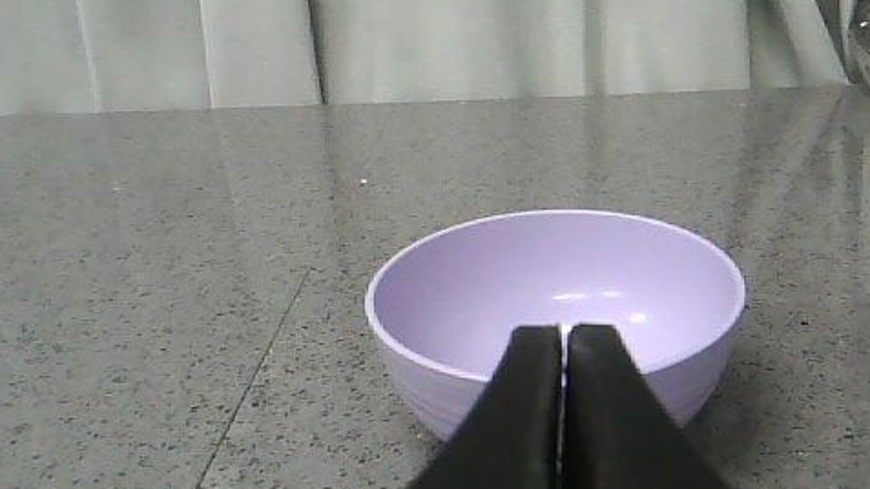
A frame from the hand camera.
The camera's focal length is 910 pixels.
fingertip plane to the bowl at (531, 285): 0.236m
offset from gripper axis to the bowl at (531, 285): left 0.012m, down 0.113m
